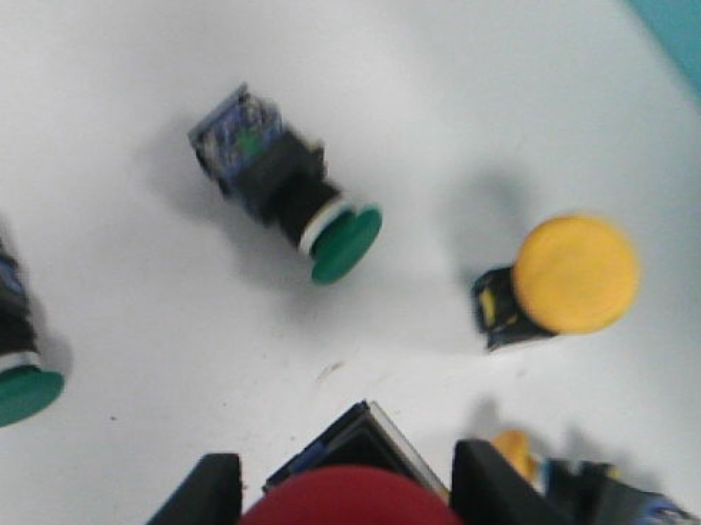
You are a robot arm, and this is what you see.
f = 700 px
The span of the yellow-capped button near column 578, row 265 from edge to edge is 3.9 centimetres.
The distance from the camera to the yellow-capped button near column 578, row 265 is 22.4 centimetres.
